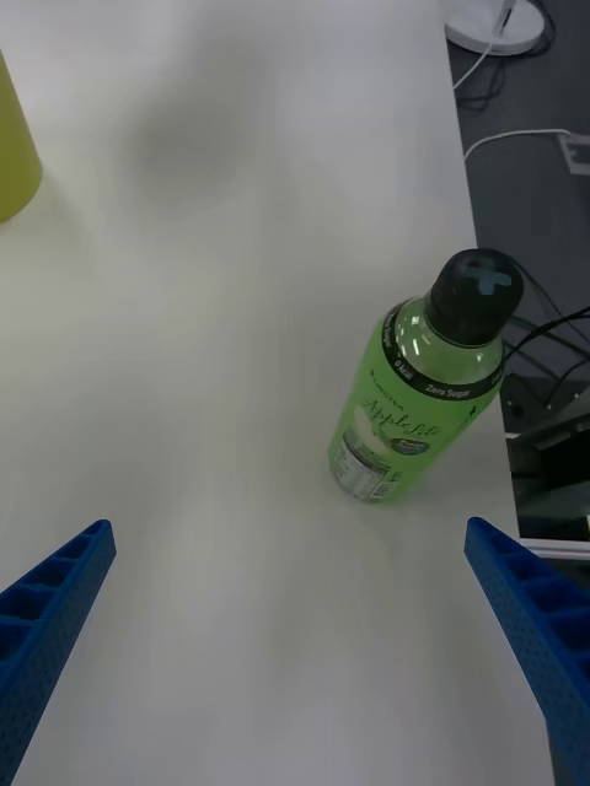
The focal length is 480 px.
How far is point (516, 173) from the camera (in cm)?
170.5
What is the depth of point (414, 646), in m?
0.307
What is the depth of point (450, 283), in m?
0.175
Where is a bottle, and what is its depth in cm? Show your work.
Position in the image: (418, 396)
Opposite edges: (377, 326), (474, 418)
Size in the image = sqrt((474 - 377)**2 + (418 - 326)**2) = 134 px
True size ~ 6.0 cm
Distance = focal length * true size / size in the image = 480 * 6.0 / 134 = 21.5 cm
